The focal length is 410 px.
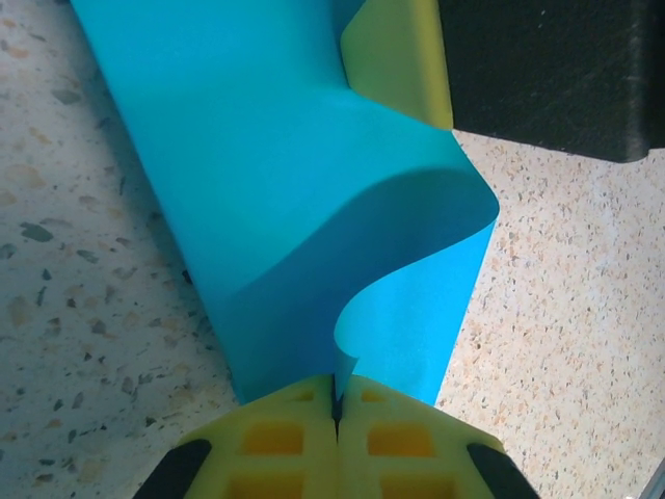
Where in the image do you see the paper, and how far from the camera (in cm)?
[313,209], 10.3 cm

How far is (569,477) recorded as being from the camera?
19.7 cm

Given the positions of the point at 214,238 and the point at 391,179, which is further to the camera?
the point at 391,179

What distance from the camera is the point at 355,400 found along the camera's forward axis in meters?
0.077

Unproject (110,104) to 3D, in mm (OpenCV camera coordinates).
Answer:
(-45, -29, 81)

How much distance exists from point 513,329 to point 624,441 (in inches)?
5.52

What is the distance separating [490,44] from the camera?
7.2 centimetres

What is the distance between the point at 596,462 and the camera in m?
0.211

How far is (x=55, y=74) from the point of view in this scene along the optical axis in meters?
0.075

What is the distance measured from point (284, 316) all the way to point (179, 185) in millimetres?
39

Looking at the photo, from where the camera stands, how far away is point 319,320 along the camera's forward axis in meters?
0.104

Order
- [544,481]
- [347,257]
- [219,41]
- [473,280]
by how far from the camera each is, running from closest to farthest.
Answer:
[219,41] → [347,257] → [473,280] → [544,481]

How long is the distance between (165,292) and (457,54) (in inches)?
3.03

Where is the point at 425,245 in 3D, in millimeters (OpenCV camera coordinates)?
(28, -1, 120)

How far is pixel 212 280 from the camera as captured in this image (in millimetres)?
91

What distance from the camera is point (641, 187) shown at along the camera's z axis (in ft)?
0.724

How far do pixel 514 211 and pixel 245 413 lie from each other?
12.9 cm

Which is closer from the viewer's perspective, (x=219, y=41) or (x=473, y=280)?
(x=219, y=41)
